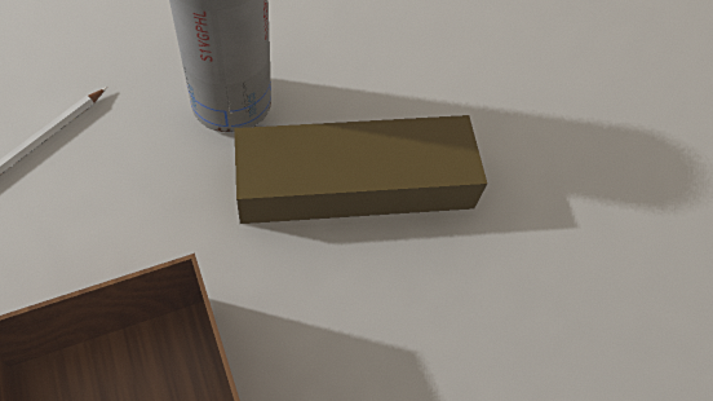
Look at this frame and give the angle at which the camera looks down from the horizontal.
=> 61 deg
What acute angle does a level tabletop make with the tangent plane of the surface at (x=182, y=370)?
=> 0 deg
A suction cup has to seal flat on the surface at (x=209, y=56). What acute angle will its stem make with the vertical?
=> 90 deg
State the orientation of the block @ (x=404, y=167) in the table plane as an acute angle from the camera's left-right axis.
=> 7 deg
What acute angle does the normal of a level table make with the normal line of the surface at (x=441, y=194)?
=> 90 deg
